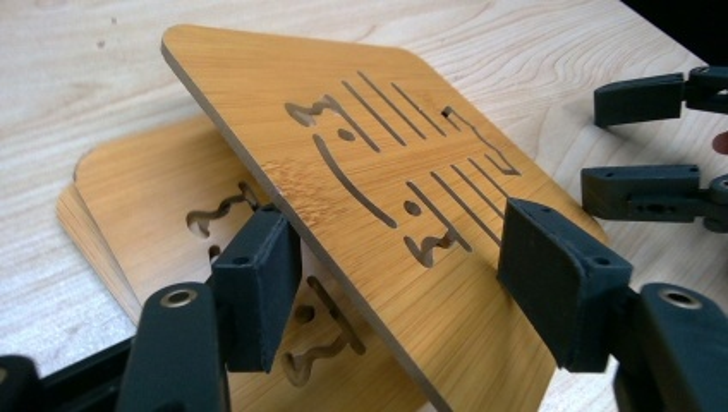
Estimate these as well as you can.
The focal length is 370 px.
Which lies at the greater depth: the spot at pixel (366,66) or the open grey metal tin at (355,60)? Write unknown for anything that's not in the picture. unknown
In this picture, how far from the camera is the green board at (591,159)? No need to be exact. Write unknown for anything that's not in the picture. unknown
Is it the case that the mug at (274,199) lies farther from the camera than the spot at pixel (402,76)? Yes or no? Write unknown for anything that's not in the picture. unknown
